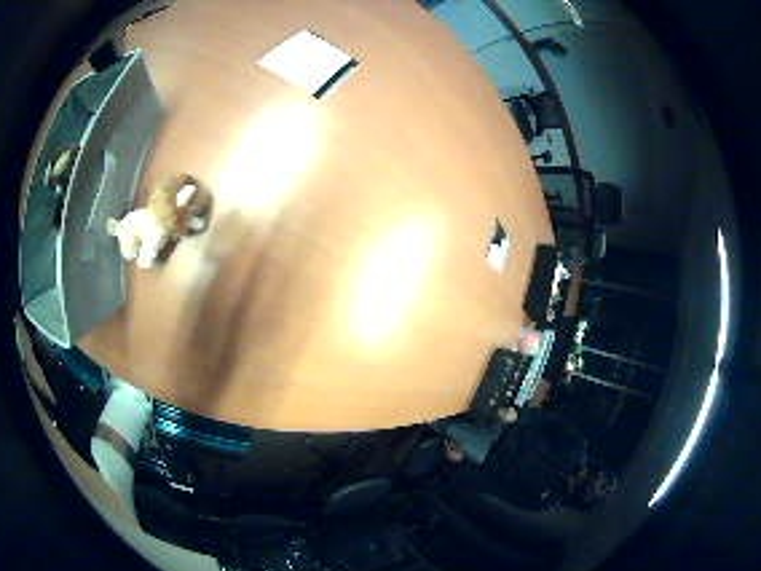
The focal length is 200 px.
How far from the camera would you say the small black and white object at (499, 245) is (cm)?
67.5

